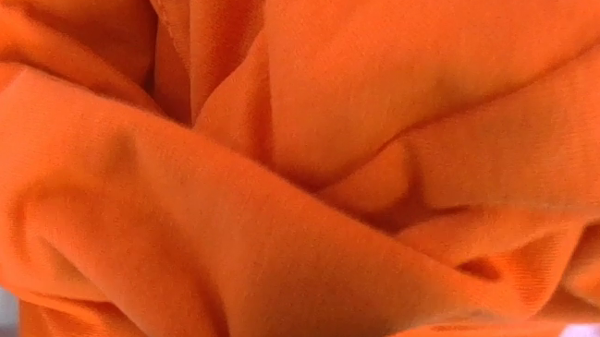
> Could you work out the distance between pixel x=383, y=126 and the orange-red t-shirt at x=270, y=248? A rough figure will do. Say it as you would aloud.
twenty-five millimetres
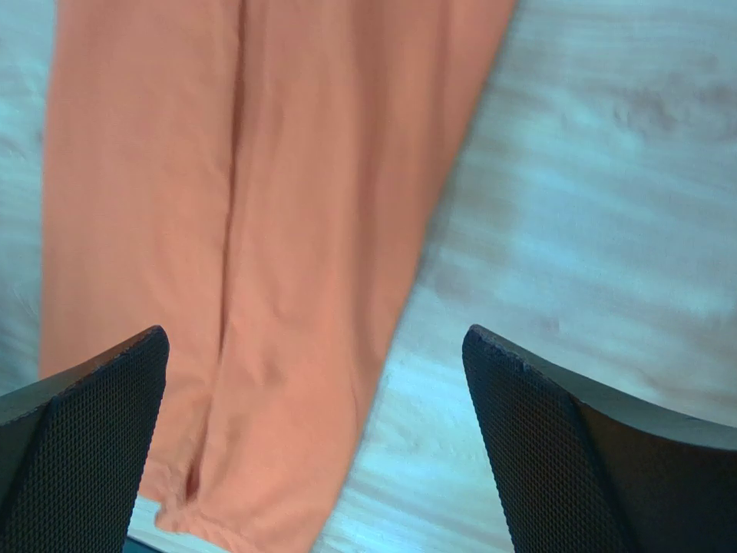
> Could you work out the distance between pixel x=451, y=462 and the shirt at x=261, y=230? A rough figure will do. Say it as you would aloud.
one hundred sixty-six millimetres
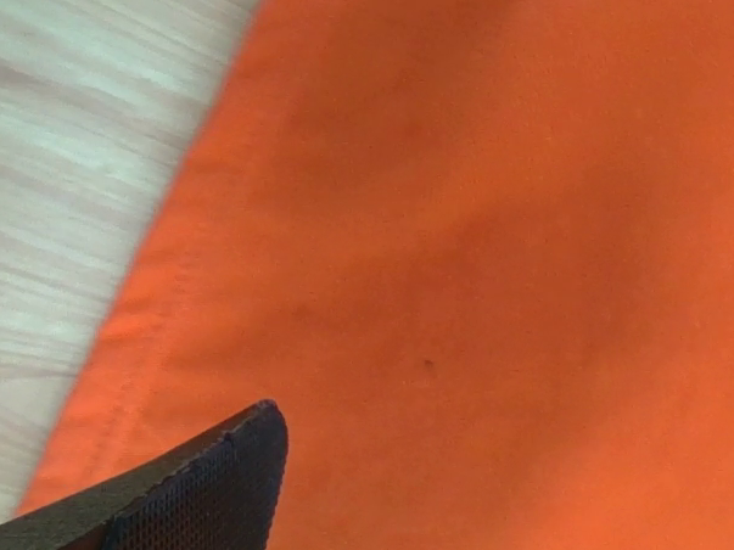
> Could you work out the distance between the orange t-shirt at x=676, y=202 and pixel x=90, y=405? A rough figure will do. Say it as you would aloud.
one hundred ninety-four millimetres
